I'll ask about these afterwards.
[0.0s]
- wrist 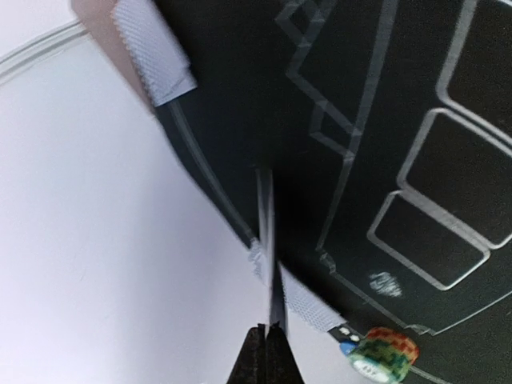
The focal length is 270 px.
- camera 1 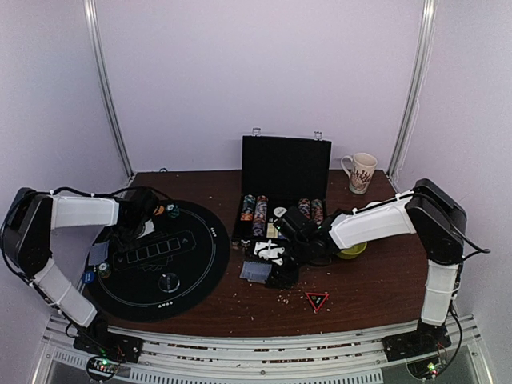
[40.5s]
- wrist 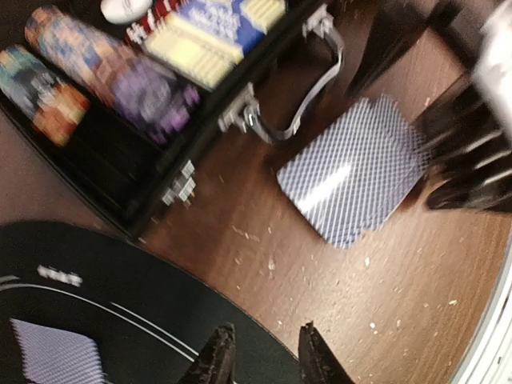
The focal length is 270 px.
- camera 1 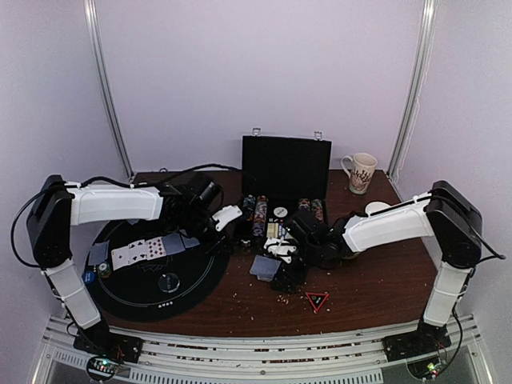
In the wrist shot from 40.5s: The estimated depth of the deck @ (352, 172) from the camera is 165 millimetres.
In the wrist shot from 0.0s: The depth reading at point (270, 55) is 96 millimetres.
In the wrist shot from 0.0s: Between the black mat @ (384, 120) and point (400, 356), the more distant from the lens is point (400, 356).
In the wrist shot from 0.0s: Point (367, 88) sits 77 millimetres from the camera.
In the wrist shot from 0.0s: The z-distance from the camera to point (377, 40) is 64 millimetres.
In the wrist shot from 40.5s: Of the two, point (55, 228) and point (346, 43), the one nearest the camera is point (55, 228).
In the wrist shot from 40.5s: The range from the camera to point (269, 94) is 184 millimetres.
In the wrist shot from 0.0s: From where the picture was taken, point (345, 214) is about 119 millimetres away.
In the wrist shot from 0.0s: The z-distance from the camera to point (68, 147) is 254 millimetres.
